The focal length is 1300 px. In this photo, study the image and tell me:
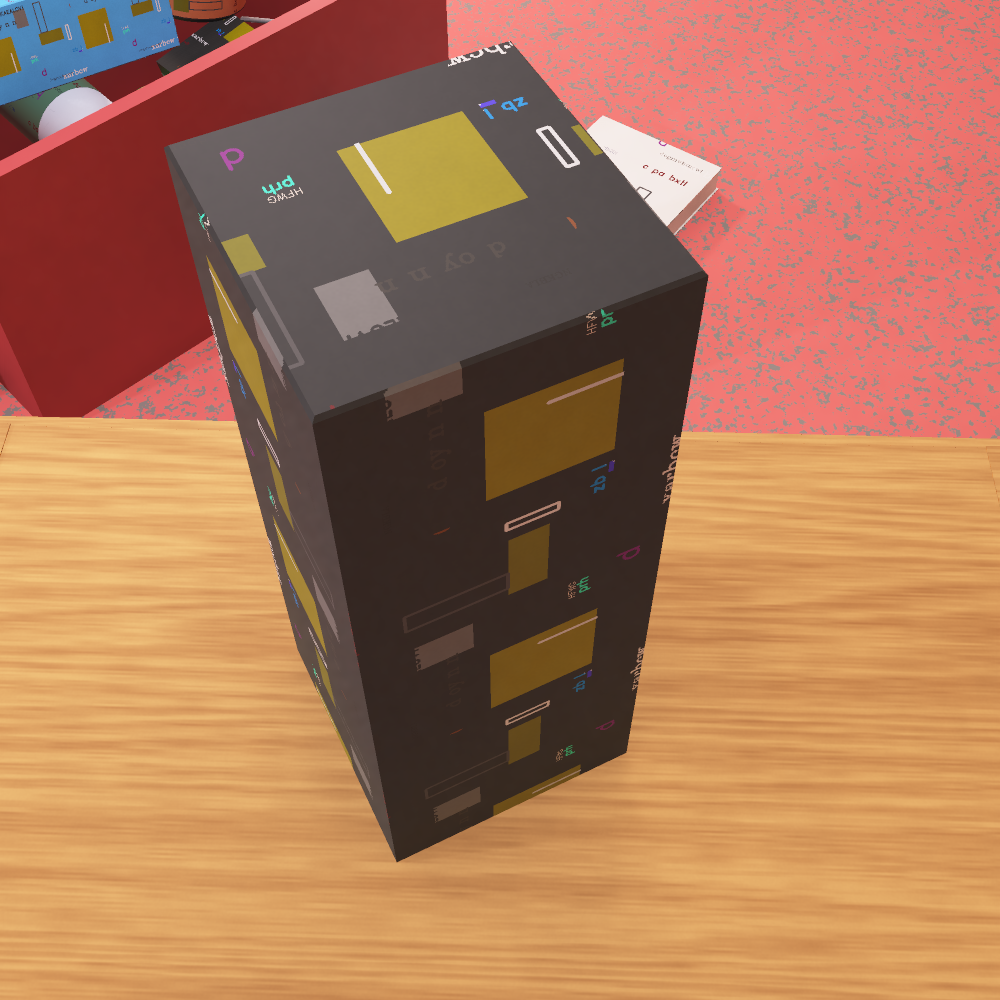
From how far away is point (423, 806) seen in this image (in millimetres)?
323

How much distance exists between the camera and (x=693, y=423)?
95.4 centimetres

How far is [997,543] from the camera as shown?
0.403 m

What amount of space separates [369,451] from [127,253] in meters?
0.748

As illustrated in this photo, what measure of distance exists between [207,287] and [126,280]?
27.56 inches

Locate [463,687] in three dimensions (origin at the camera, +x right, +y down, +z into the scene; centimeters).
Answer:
(-0.8, 4.1, 28.4)

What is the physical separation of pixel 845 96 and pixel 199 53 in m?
0.574

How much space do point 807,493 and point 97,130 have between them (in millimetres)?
583

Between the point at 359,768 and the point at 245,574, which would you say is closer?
the point at 359,768

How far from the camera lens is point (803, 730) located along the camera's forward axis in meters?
0.366

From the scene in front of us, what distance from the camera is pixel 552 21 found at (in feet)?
4.097

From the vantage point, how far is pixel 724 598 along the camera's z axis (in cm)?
39.2

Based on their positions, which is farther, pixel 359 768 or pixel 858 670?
pixel 858 670

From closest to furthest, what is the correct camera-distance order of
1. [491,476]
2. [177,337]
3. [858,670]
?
[491,476] → [858,670] → [177,337]

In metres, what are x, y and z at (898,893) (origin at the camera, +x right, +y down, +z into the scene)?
(0.104, 0.103, 0.338)

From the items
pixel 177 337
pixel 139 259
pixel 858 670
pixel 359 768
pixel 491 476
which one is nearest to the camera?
pixel 491 476

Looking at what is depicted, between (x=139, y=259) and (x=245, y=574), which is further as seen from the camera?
(x=139, y=259)

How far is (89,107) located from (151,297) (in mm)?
149

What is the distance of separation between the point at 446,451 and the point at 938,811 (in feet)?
0.683

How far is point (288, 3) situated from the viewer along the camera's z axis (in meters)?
1.118

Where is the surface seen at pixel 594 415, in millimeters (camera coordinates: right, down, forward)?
(17, -15, 228)

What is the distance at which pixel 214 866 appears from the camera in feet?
1.127

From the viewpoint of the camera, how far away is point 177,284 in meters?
0.949
